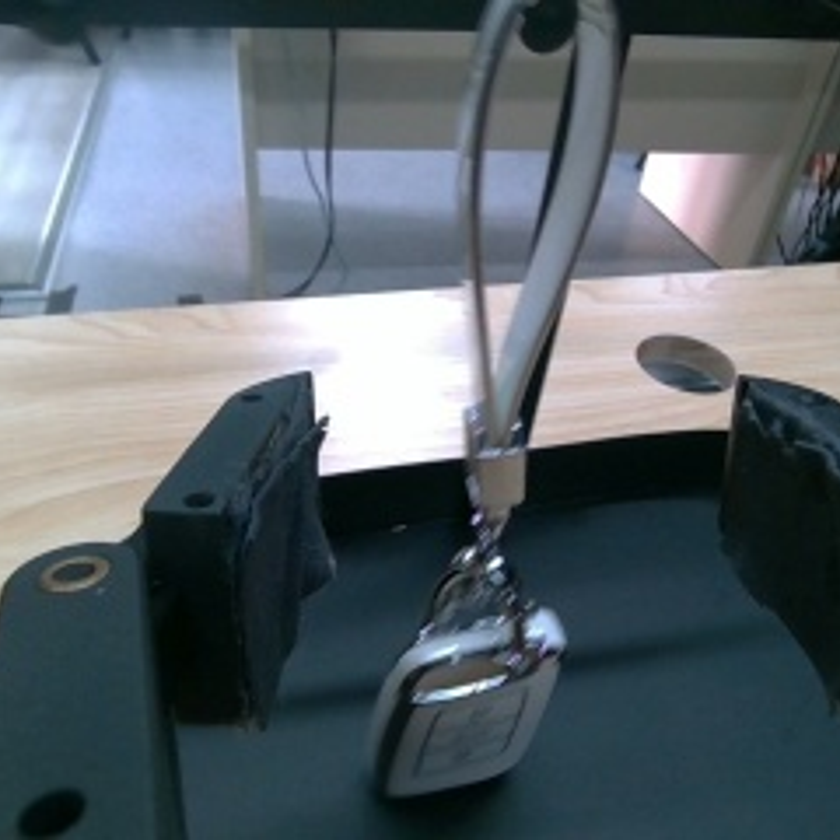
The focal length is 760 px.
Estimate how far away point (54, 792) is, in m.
0.047
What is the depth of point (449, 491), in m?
0.259
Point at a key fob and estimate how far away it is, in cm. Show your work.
Position in the image: (470, 680)
Endpoints: (371, 728), (554, 683)
Span in pixels = sqrt((554 - 371)^2 + (728 - 683)^2) = 188 px
Real span: about 4.5 cm
Distance = focal length * real span / span in pixels = 760 * 4.5 / 188 = 18.2 cm
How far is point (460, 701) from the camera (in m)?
0.171
